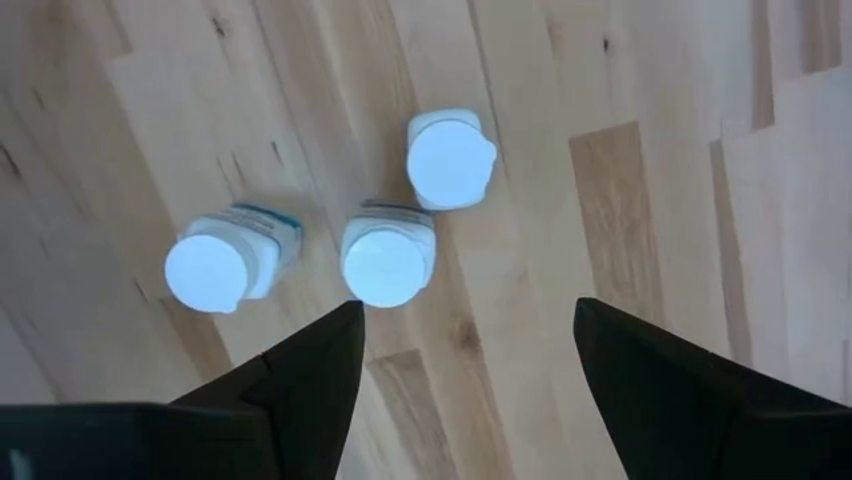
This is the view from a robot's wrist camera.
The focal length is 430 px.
Of right or left, which half of the picture contains the white bottle at 234,251? -> left
From the camera's view, which way should the white cap at 382,260 not be slid if it is meant to get closer to the white bottle at 234,251 sideways: right or left? -> right
